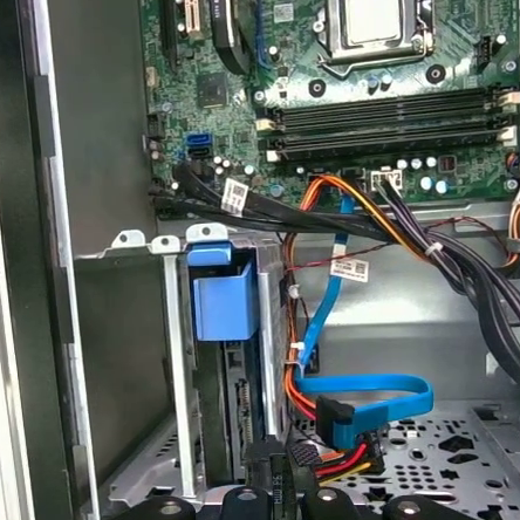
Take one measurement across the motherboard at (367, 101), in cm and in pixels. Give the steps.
True span ≈ 24.0 cm
Edges: (148, 101), (519, 101)
Span in the image = 519 - 148 = 371 px
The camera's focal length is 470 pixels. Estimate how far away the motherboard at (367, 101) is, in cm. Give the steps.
Depth = focal length · true span / span in the image = 470 · 24.0 / 371 = 30.4 cm
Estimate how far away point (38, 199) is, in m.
0.182
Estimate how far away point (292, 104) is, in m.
0.312
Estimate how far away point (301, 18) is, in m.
0.307
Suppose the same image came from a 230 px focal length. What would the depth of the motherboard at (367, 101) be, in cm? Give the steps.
Depth = focal length · true span / span in the image = 230 · 24.0 / 371 = 14.9 cm
